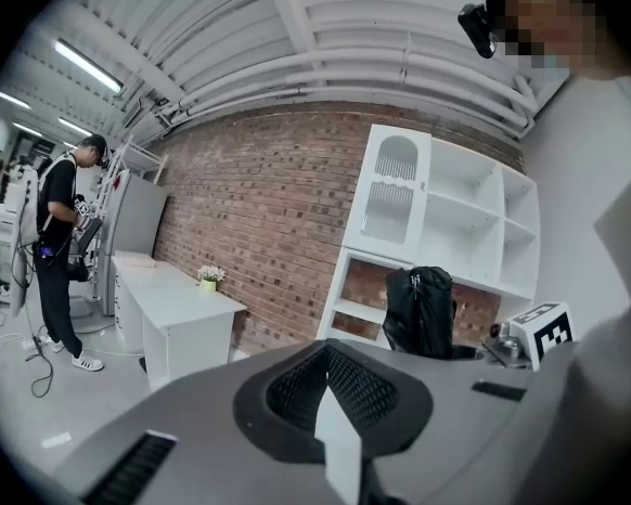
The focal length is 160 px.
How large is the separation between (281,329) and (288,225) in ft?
2.260

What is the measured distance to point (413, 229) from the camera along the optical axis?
572mm

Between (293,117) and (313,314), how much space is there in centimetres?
158.4

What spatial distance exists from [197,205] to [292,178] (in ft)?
3.273

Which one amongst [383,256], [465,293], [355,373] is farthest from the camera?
[465,293]

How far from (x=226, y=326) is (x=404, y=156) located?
4.398 ft

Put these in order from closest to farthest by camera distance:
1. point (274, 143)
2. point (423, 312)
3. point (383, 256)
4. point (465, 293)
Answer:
1. point (423, 312)
2. point (383, 256)
3. point (465, 293)
4. point (274, 143)

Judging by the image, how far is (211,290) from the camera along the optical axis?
109.5cm

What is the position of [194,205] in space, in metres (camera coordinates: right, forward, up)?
(-1.184, 1.373, 0.463)

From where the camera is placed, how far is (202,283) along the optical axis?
107.0 cm

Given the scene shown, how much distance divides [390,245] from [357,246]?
13.0 cm

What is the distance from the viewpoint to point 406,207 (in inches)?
23.26

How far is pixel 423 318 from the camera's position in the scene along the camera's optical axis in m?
0.145

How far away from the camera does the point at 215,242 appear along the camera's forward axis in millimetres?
1231

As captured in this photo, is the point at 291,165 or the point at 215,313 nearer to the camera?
the point at 215,313

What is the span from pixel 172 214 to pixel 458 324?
2687mm

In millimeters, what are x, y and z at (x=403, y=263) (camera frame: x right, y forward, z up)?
(338, 577, -43)

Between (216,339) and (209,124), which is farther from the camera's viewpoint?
(209,124)

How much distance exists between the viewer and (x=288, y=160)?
3.697 ft

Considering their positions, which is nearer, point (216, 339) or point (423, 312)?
point (423, 312)

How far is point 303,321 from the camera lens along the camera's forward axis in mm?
973

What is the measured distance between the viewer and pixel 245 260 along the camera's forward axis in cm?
112.6

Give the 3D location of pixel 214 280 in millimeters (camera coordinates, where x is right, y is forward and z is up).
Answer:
(-748, 1094, -202)
